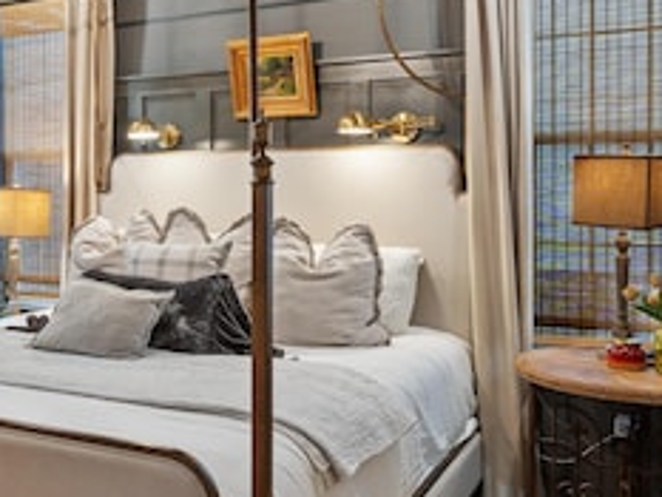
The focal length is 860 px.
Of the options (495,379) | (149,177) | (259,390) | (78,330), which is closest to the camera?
(259,390)

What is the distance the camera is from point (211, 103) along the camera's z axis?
13.9 ft

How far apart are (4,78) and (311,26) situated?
1.89 m

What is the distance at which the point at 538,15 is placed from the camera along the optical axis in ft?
12.1

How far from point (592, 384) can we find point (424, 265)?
1.03 meters

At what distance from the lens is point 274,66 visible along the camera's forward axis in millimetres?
3996

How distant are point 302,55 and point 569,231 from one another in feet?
4.56

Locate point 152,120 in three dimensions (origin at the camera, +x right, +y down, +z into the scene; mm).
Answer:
(-936, -663, 4325)

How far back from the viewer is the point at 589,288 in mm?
3691

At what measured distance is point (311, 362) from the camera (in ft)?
9.20

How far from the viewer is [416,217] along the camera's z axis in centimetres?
380

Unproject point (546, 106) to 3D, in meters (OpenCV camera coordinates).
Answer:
(0.86, -0.59, 3.70)

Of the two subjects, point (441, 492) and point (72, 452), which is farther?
point (441, 492)

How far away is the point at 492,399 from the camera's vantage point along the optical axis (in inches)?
142

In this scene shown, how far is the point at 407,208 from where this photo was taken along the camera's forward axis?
3.81 m

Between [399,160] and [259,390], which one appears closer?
[259,390]

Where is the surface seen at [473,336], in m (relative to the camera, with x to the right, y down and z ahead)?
(0.56, 0.36, 3.65)

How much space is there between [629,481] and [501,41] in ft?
5.75

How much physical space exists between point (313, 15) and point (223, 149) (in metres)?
0.77

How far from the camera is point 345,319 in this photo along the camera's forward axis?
330 centimetres

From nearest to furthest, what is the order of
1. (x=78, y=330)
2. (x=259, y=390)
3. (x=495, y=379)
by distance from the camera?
(x=259, y=390)
(x=78, y=330)
(x=495, y=379)

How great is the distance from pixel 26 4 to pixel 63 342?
8.51 ft

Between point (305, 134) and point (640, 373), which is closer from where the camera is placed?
point (640, 373)
